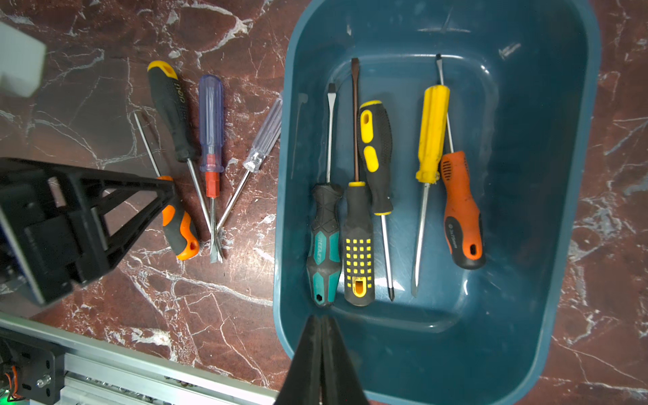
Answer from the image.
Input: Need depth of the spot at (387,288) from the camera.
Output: 0.205 metres
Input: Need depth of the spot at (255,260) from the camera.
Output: 0.230 metres
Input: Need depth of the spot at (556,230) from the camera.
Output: 0.125 metres
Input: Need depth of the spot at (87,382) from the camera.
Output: 0.285 metres
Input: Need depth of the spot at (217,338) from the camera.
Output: 0.246 metres
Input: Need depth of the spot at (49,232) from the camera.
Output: 0.125 metres
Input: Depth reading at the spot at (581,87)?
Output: 0.117 metres
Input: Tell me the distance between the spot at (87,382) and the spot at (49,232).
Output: 0.290 metres
